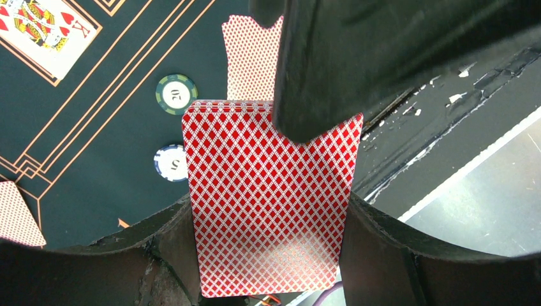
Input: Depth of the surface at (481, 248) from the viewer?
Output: Roughly 383 millimeters from the viewpoint.
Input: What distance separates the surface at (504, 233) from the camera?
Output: Around 376 millimeters.
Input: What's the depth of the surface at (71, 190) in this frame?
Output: It's roughly 308 millimeters from the lens.
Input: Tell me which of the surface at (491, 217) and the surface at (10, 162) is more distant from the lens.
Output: It would be the surface at (491, 217).
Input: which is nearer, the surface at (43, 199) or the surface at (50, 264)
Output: It looks like the surface at (50, 264) is nearer.
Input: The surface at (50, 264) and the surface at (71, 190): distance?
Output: They're about 334 millimeters apart.
